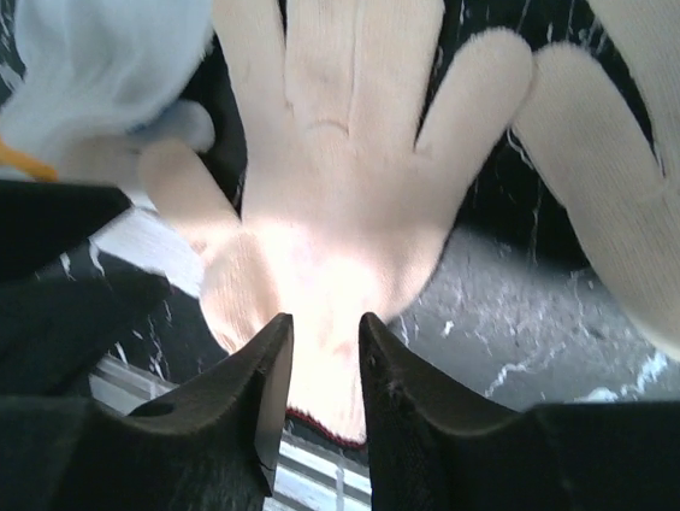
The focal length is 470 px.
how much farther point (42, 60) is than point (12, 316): 109 mm.
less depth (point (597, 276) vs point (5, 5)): Point (597, 276).
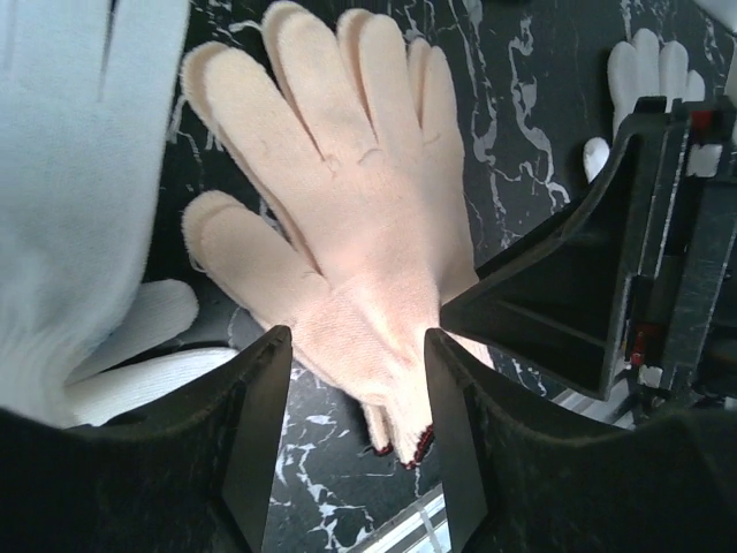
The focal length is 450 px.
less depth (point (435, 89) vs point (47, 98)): Point (47, 98).
